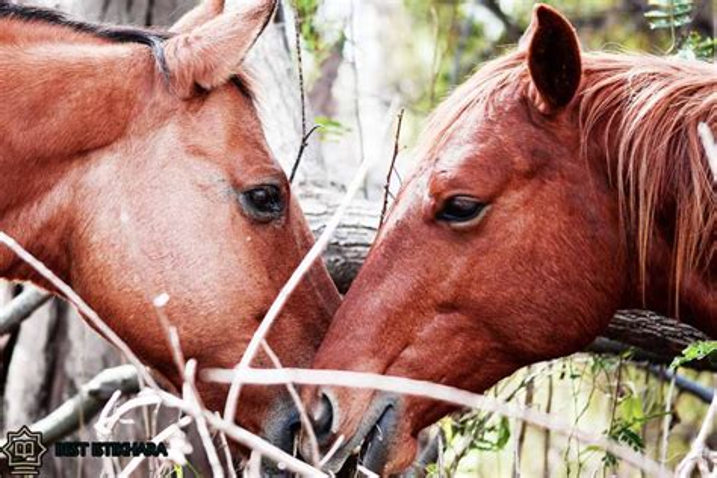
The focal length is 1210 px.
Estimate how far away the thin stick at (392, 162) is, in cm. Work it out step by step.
Opposite edges: (402, 108), (382, 226)
Actual size ≈ 39.3 cm
Apparent size = √((402 - 382)² + (226 - 108)²) = 120 px
Distance from the camera = focal length · actual size / apparent size = 1210 · 39.3 / 120 = 396.3 cm
